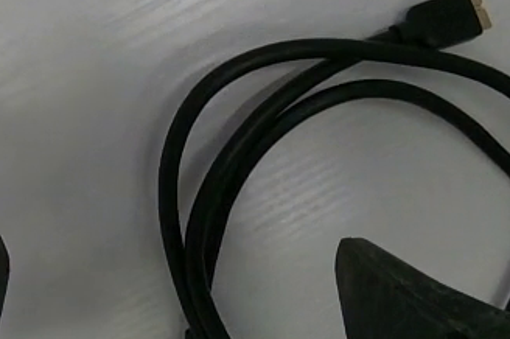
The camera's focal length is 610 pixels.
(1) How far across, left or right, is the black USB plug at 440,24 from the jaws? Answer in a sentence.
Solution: I'd say 7.9 centimeters to the right.
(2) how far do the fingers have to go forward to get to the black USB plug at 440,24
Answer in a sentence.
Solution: It's 6.8 centimeters.
